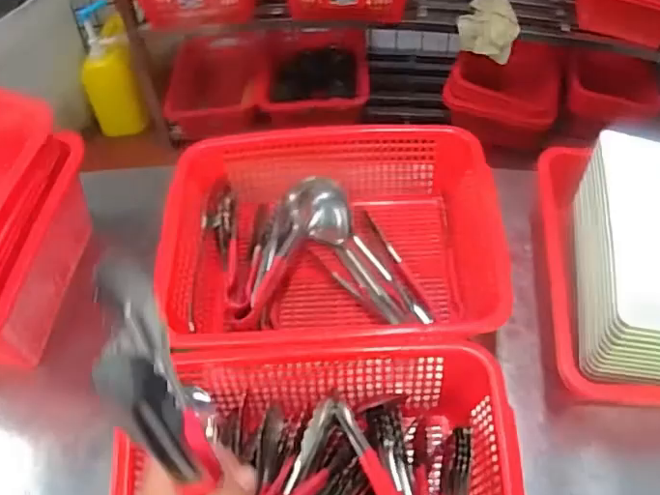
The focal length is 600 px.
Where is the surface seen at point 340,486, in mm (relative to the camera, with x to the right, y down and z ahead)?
(9, 271, 639)

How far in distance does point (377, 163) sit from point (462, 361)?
0.380m

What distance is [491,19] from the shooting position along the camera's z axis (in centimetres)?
166.4

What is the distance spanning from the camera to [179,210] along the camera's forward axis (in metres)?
0.805

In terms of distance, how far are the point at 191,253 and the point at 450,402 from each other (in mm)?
388

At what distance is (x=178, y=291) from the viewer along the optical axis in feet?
2.404

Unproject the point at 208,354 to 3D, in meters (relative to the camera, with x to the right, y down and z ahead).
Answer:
(-0.145, 0.123, 0.687)

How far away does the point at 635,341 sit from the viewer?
57.9 cm

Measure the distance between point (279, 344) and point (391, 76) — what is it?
6.591 ft

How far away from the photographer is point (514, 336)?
78.7 cm

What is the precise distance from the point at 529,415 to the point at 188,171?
1.906 feet

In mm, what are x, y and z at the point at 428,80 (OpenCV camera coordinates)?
(399, -729, 2462)

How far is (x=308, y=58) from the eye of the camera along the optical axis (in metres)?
2.252

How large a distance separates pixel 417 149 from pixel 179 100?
158.9cm

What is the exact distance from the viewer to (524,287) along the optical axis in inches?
32.85

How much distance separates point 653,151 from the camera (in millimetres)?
706

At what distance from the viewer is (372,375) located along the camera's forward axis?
0.720 m

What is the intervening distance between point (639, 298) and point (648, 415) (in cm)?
24.6
